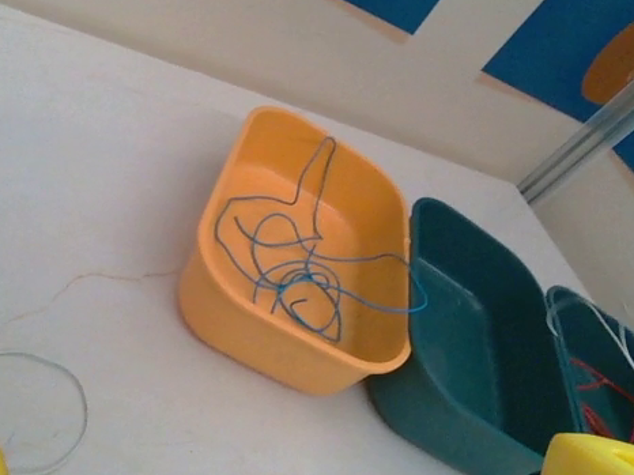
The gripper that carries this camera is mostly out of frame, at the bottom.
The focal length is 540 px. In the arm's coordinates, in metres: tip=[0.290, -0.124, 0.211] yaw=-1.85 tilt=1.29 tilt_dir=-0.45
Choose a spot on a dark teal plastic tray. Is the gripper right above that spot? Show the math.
Dark teal plastic tray: at (479, 398)
Spot straight below the gripper: below the picture
Offset right in the picture ~ 0.316 m
Offset up in the picture ~ 0.208 m
Picture right, in the arm's axes = (cos(yaw), sin(yaw)) = (cos(-1.85), sin(-1.85)) = (-0.276, -0.961)
Picture up, in the arm's axes = (-sin(yaw), cos(yaw)) = (0.961, -0.276)
Move = offset right * picture right + offset up * picture up = 0.316 * (-0.276, -0.961) + 0.208 * (0.961, -0.276) = (0.113, -0.361) m
New position = tip + move = (0.290, -0.124) + (0.113, -0.361) = (0.403, -0.485) m
Distance to move = sqrt(0.113**2 + (-0.361)**2) = 0.378 m
Lined up (within 0.02 m)? 0.378 >= 0.02, so no
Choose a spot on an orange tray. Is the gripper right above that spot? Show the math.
Orange tray: at (362, 211)
Spot straight below the gripper: below the picture
Offset right in the picture ~ 0.192 m
Offset up in the picture ~ 0.358 m
Picture right, in the arm's axes = (cos(yaw), sin(yaw)) = (cos(-1.85), sin(-1.85)) = (-0.276, -0.961)
Picture up, in the arm's axes = (-sin(yaw), cos(yaw)) = (0.961, -0.276)
Move = offset right * picture right + offset up * picture up = 0.192 * (-0.276, -0.961) + 0.358 * (0.961, -0.276) = (0.291, -0.283) m
New position = tip + move = (0.290, -0.124) + (0.291, -0.283) = (0.581, -0.407) m
Distance to move = sqrt(0.291**2 + (-0.283)**2) = 0.406 m
Lined up (within 0.02 m)? 0.406 >= 0.02, so no
